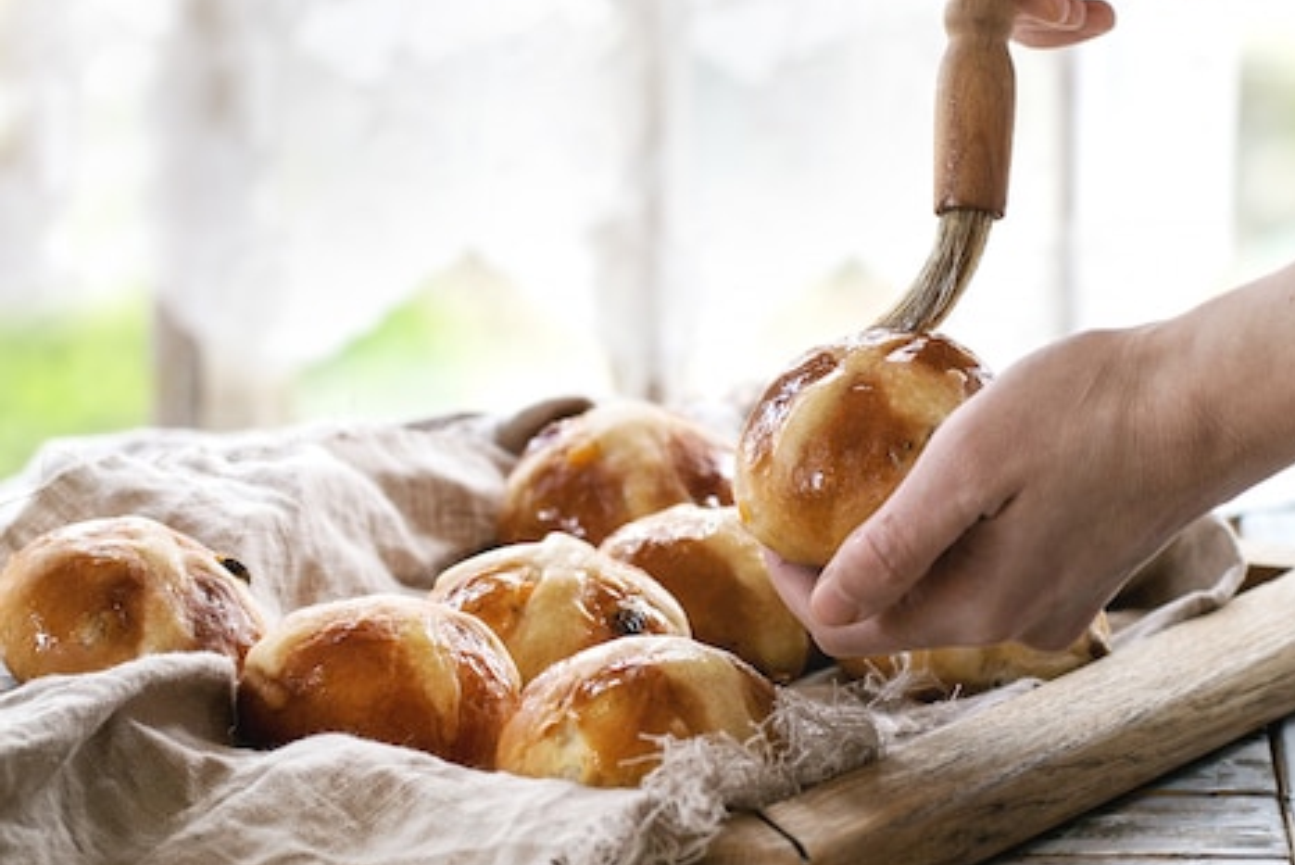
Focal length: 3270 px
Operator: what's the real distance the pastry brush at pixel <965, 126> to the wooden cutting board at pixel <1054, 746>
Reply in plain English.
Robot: It comes to 18.8 cm.
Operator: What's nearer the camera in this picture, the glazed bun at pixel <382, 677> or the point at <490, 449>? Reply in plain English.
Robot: It's the glazed bun at pixel <382, 677>.
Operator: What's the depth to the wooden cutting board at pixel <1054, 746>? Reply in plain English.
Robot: The camera is 93.7 cm from the wooden cutting board at pixel <1054, 746>.
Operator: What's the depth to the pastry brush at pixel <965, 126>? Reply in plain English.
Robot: Maybe 97.8 cm.
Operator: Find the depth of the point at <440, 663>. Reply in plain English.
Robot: It's 95.5 cm away.
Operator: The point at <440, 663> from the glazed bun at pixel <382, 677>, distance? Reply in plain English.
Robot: I'd say 1.7 cm.
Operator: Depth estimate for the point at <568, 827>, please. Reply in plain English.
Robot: Estimated at 85.4 cm.
